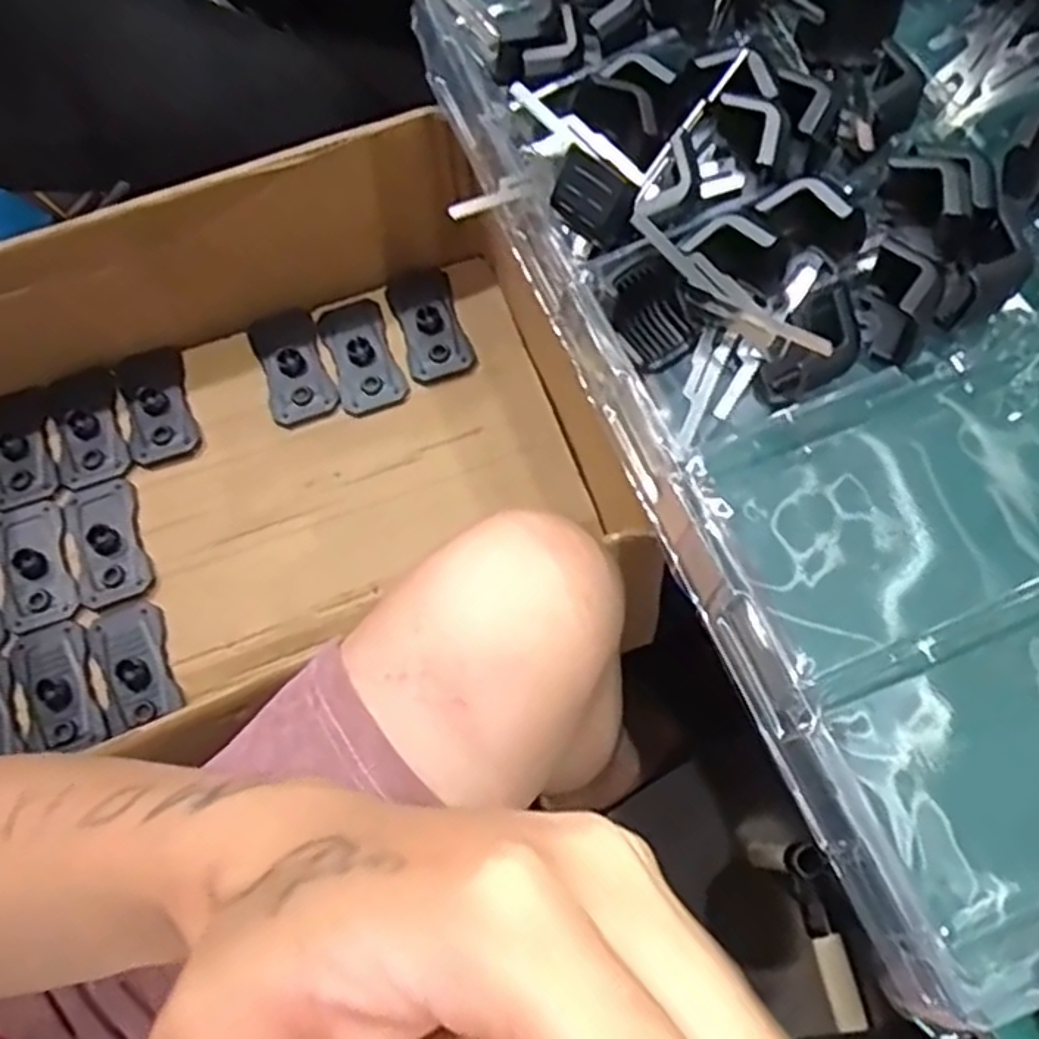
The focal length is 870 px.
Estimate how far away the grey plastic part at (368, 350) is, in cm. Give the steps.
Edge pixels: (342, 305), (378, 411)
Physical span ≈ 10.1 cm
Span in the image = √((378 - 342)² + (411 - 305)²) = 112 px
Depth = focal length · physical span / span in the image = 870 · 10.1 / 112 = 78.5 cm
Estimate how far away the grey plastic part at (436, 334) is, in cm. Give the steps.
Edge pixels: (413, 272), (447, 378)
Physical span ≈ 10.1 cm
Span in the image = √((447 - 413)² + (378 - 272)²) = 111 px
Depth = focal length · physical span / span in the image = 870 · 10.1 / 111 = 79.2 cm
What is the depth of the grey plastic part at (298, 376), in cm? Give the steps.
Edge pixels: (275, 316), (310, 421)
Physical span ≈ 10.0 cm
Span in the image = √((310 - 275)² + (421 - 316)²) = 111 px
Depth = focal length · physical span / span in the image = 870 · 10.0 / 111 = 78.4 cm
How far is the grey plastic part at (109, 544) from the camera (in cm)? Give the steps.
Edge pixels: (93, 486), (120, 602)
Physical span ≈ 10.0 cm
Span in the image = √((120 - 93)² + (602 - 486)²) = 119 px
Depth = focal length · physical span / span in the image = 870 · 10.0 / 119 = 73.1 cm
